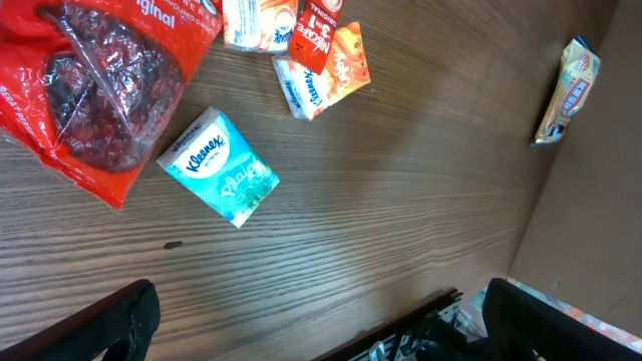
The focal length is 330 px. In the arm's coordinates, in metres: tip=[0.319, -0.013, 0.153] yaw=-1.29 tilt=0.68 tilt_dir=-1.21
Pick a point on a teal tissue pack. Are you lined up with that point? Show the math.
Teal tissue pack: pixel (211, 159)
Spot straight below the gripper: (172, 162)
Offset right in the picture ~ 0.023 m
Offset up in the picture ~ -0.001 m
Picture right, in the arm's axes = (cos(yaw), sin(yaw)) = (cos(-1.29), sin(-1.29)) = (0.277, -0.961)
Picture up, in the arm's axes = (-sin(yaw), cos(yaw)) = (0.961, 0.277)
Move = offset right * picture right + offset up * picture up = 0.023 * (0.277, -0.961) + (-0.001) * (0.961, 0.277) = (0.005, -0.022) m
New position = tip + move = (0.319, -0.013) + (0.005, -0.022) = (0.324, -0.035) m
Distance to move = sqrt(0.005**2 + (-0.022)**2) = 0.023 m
Lined up (within 0.02 m)? 0.023 >= 0.02, so no
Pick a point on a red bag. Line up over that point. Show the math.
Red bag: pixel (101, 56)
Spot straight below the gripper: (172, 162)
Offset right in the picture ~ -0.028 m
Offset up in the picture ~ 0.062 m
Picture right, in the arm's axes = (cos(yaw), sin(yaw)) = (cos(-1.29), sin(-1.29)) = (0.277, -0.961)
Picture up, in the arm's axes = (-sin(yaw), cos(yaw)) = (0.961, 0.277)
Move = offset right * picture right + offset up * picture up = -0.028 * (0.277, -0.961) + 0.062 * (0.961, 0.277) = (0.052, 0.044) m
New position = tip + move = (0.319, -0.013) + (0.052, 0.044) = (0.371, 0.031) m
Distance to move = sqrt(0.052**2 + 0.044**2) = 0.068 m
Lined up already (within 0.02 m)? 0.068 >= 0.02, so no
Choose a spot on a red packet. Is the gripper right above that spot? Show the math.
Red packet: pixel (311, 43)
Spot straight below the gripper: (172, 162)
Offset right in the picture ~ 0.102 m
Offset up in the picture ~ 0.067 m
Picture right, in the arm's axes = (cos(yaw), sin(yaw)) = (cos(-1.29), sin(-1.29)) = (0.277, -0.961)
Picture up, in the arm's axes = (-sin(yaw), cos(yaw)) = (0.961, 0.277)
Move = offset right * picture right + offset up * picture up = 0.102 * (0.277, -0.961) + 0.067 * (0.961, 0.277) = (0.093, -0.079) m
New position = tip + move = (0.319, -0.013) + (0.093, -0.079) = (0.412, -0.092) m
Distance to move = sqrt(0.093**2 + (-0.079)**2) = 0.122 m
Lined up (within 0.02 m)? 0.122 >= 0.02, so no
